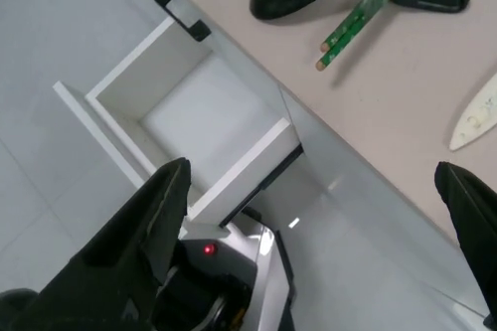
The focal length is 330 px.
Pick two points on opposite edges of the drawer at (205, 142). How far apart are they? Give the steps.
Real span: about 34.2 cm
Edge pixels: (131, 53), (249, 194)
Apparent span = sqrt((249 - 131)^2 + (194 - 53)^2) = 184 px
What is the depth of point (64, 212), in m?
1.231
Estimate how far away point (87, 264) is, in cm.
7.3
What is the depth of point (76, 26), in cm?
126.7
